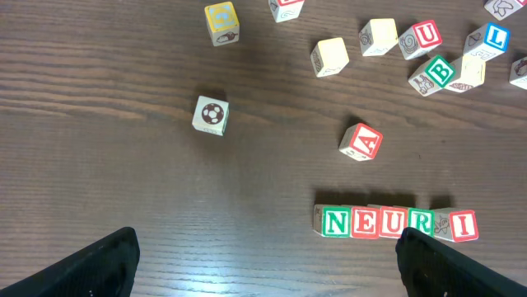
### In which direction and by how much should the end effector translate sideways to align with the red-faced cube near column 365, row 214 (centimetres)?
right 10.2 cm

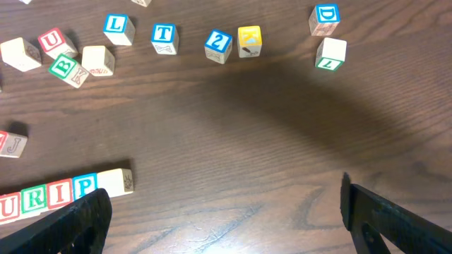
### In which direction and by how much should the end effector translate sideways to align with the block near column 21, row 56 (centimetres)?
left 27.9 cm

